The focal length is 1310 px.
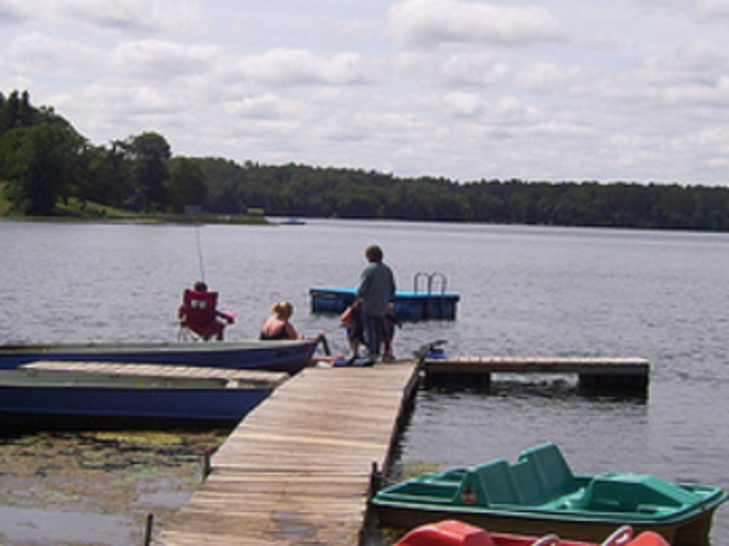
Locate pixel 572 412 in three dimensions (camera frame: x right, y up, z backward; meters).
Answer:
(3.88, -2.61, -24.75)

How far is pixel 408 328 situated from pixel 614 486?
28491 millimetres

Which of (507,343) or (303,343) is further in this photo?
(507,343)

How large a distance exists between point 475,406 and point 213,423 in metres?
7.04

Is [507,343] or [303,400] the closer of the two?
[303,400]

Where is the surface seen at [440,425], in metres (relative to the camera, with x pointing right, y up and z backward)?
(1.29, -2.62, -22.61)

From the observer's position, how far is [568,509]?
1368 centimetres

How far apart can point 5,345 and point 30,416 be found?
470 centimetres

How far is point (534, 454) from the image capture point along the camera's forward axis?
14406 millimetres

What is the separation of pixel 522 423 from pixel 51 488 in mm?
10014

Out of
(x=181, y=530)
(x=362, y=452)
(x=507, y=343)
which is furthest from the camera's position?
(x=507, y=343)

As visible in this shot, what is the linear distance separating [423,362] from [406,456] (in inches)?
281

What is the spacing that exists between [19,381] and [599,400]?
1215cm

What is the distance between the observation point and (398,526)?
43.8ft

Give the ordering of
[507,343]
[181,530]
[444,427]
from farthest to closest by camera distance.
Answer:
[507,343], [444,427], [181,530]

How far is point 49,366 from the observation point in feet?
74.7

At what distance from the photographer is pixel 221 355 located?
2341 centimetres

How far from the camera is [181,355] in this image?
23642 millimetres

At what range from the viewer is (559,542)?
11.7 m

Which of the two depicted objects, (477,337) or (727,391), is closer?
(727,391)

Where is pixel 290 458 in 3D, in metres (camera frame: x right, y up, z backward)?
(-0.81, -2.03, -14.28)

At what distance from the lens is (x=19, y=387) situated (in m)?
19.0

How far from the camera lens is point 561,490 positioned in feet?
47.8
